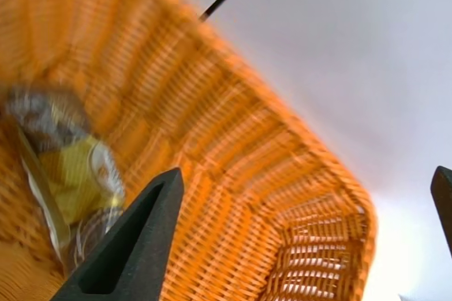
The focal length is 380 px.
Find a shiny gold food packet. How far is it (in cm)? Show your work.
Pixel: (77, 186)
Edge pixels: (28, 182), (109, 149)
Size in pixels = sqrt((109 - 28)**2 + (182 - 149)**2) = 87 px
True size ~ 4.7 cm
Distance = focal length * true size / size in pixels = 380 * 4.7 / 87 = 20.5 cm
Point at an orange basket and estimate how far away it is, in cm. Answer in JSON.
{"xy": [272, 251], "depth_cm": 32.8}
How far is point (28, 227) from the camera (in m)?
0.21
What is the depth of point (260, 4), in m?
0.21
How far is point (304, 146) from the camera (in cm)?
27.6
